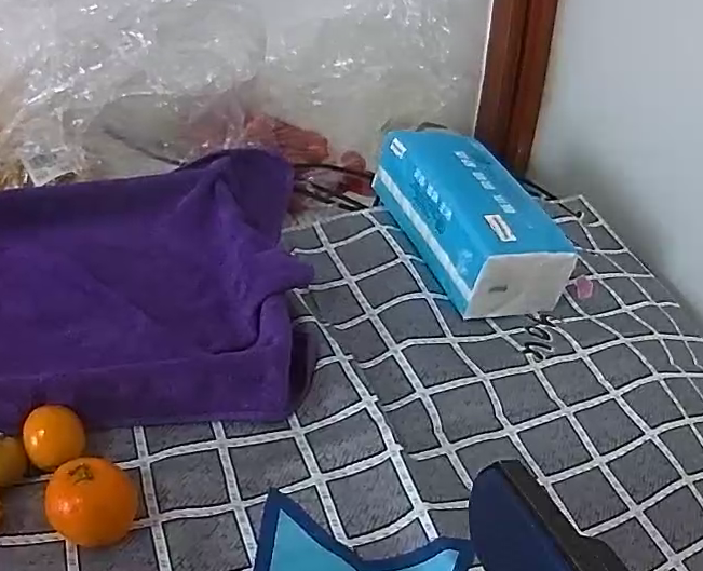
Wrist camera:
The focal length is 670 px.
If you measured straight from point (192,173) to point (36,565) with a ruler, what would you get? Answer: approx 32.2 centimetres
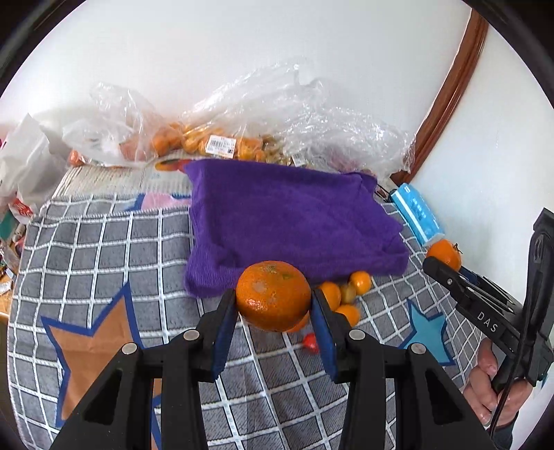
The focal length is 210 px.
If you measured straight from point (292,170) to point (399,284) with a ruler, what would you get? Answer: approx 27.9 centimetres
